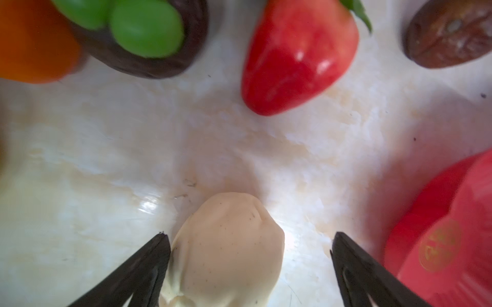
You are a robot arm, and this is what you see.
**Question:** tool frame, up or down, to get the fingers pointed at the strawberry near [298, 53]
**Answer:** For pointing at the strawberry near [298, 53], the required vertical shift in the gripper's own frame is up.

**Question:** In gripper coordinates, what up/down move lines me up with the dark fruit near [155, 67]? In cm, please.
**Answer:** In the gripper's frame, the vertical correction needed to align with the dark fruit near [155, 67] is 8.3 cm up.

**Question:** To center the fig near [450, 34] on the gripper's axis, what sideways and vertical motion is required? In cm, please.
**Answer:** 13.7 cm right and 9.9 cm up to line up with the fig near [450, 34].

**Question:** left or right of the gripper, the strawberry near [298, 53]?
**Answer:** right

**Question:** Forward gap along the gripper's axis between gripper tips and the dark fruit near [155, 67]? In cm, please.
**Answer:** It's 2.5 cm.

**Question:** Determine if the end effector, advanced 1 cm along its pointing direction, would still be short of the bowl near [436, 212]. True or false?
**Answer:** true

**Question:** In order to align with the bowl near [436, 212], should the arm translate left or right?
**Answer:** I'd say right.

